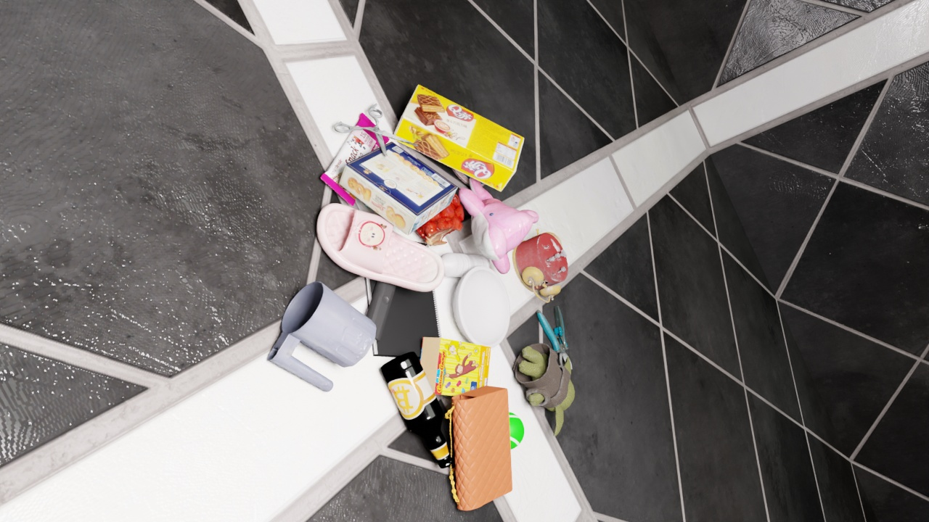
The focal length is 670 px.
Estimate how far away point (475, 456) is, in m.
1.042
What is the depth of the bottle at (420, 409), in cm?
101.9
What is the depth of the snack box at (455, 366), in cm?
110.5
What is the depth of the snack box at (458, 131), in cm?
125.8
